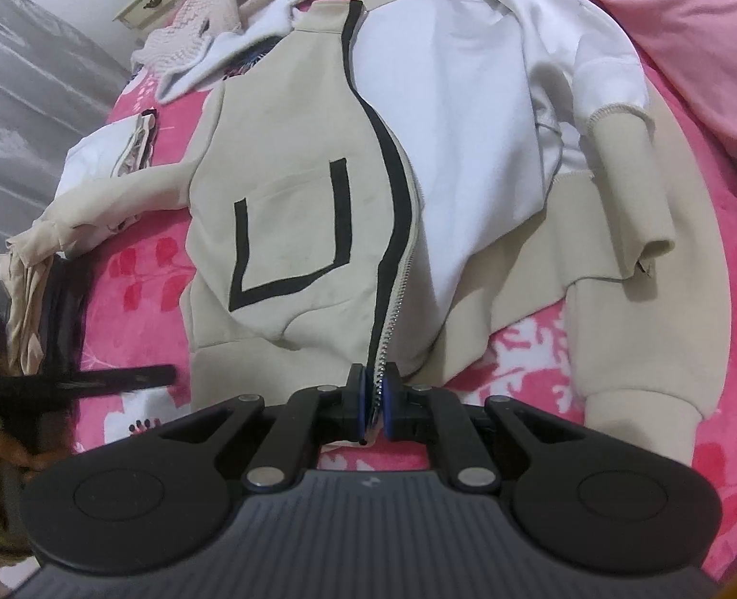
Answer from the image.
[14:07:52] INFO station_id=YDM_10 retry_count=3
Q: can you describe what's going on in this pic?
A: a cream jacket with black trim and a pale lining is spread open on pink and white patterned fabric. the black gripper at the bottom of the view is at the lower end of its zipper edge, and another dark, blurry gripper-like shape is coming in from the left. more clothes and fabric are bunched up around the edges.
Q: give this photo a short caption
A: robot gripper at a jacket's zipper
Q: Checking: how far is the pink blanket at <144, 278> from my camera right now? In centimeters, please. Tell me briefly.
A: Its depth is about 37.1cm.
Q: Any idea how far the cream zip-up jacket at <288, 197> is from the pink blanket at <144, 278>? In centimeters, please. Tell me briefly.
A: Roughly 25.0cm in a straight line.
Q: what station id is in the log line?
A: YDM_10
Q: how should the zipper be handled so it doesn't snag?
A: hold the edge flat, keep fabric clear of the teeth
